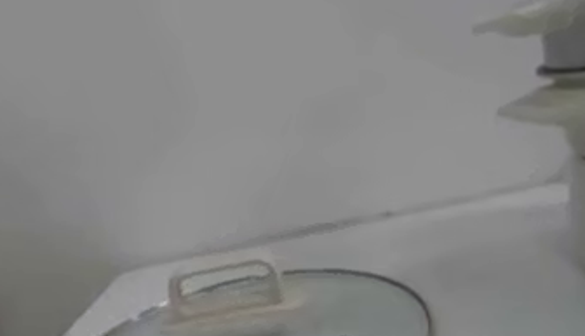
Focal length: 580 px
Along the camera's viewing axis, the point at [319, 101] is 70 cm out.
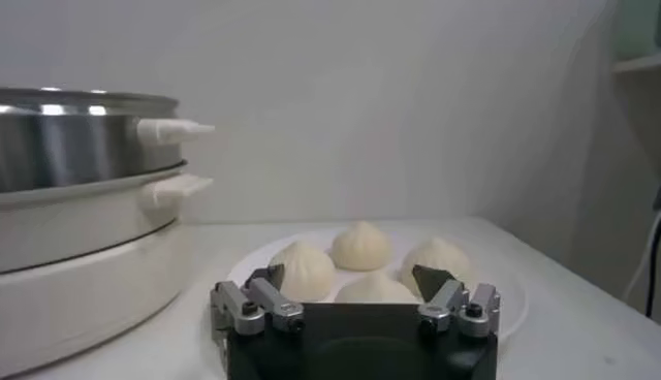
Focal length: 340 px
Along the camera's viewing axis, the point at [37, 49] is 56 cm out.
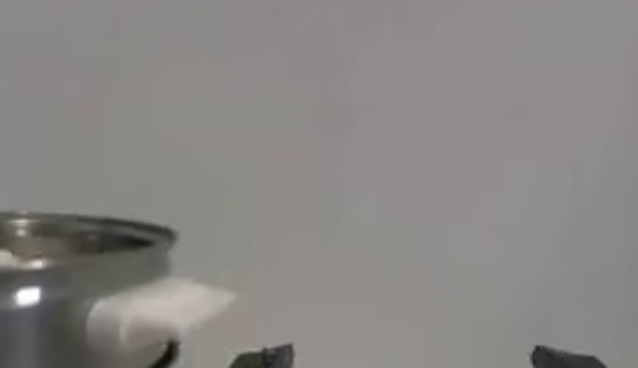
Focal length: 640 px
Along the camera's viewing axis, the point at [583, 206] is 52 cm out.
